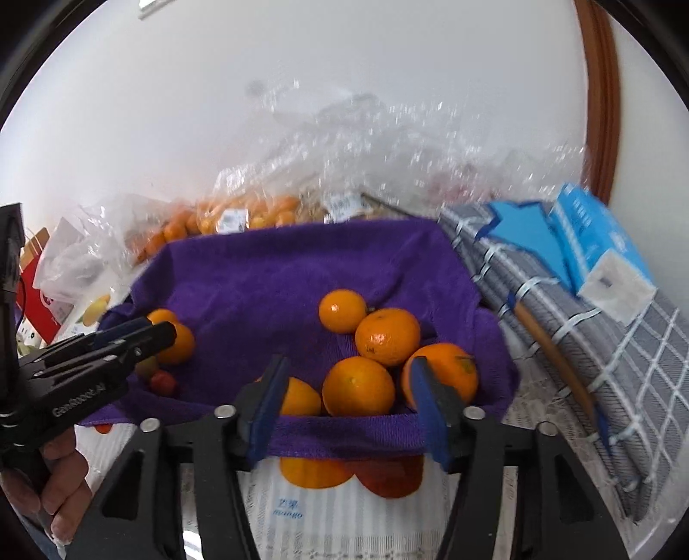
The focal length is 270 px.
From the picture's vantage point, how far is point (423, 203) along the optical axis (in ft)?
0.97

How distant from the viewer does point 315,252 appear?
26.9 cm

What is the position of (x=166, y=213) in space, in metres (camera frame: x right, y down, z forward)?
(-0.289, -0.127, 0.331)

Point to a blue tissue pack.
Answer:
[599, 246]

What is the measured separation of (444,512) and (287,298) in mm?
203

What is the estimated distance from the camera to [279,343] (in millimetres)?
193

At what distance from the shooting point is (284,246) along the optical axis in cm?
27.1

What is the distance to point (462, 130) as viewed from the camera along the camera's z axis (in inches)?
12.88

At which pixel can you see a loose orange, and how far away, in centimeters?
[358, 387], 13.2 centimeters

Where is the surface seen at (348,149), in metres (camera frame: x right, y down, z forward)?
(-0.002, -0.198, 0.328)

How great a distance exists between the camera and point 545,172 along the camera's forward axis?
0.32 metres

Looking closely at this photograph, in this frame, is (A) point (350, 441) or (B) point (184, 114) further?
(B) point (184, 114)

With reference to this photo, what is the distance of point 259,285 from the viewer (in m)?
0.25

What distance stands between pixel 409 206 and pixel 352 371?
22.1cm

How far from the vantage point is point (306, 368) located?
0.17 meters

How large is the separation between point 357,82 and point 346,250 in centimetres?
26.7

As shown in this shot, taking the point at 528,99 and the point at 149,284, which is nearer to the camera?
the point at 149,284

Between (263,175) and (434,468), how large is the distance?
39.3 cm

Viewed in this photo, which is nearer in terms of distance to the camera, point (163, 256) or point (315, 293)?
point (315, 293)

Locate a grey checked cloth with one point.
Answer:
(625, 366)
